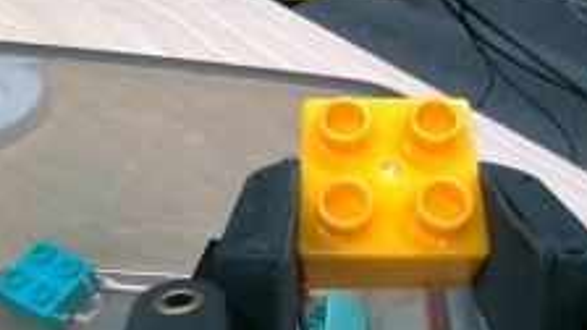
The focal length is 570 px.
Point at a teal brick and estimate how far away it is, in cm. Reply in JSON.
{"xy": [43, 284], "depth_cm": 26.4}
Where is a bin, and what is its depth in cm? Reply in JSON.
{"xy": [113, 137], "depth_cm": 24.6}
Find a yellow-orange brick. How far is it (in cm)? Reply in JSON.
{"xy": [389, 195], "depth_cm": 9.7}
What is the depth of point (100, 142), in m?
0.248
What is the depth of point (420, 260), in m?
0.091
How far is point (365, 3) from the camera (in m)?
1.725
